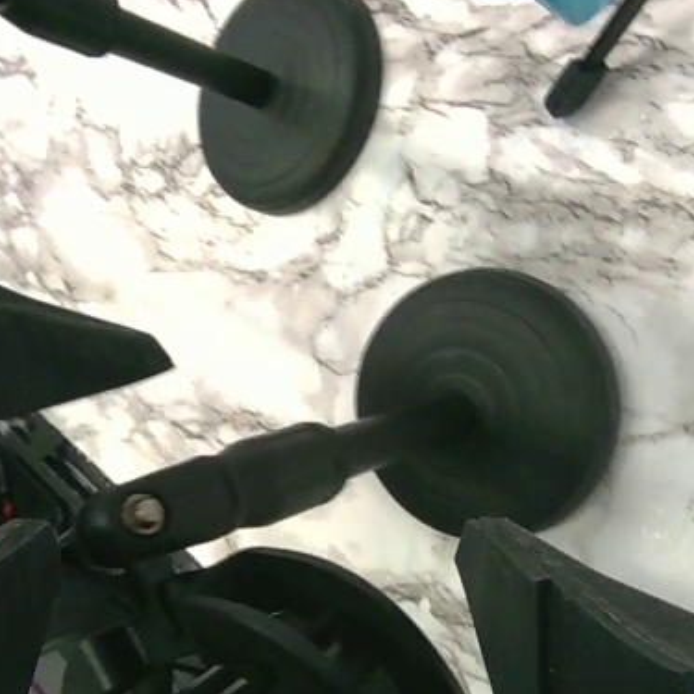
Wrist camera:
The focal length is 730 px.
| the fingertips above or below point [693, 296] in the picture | below |
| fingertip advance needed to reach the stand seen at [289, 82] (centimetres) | 26.5 |
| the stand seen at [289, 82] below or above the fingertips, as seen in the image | above |
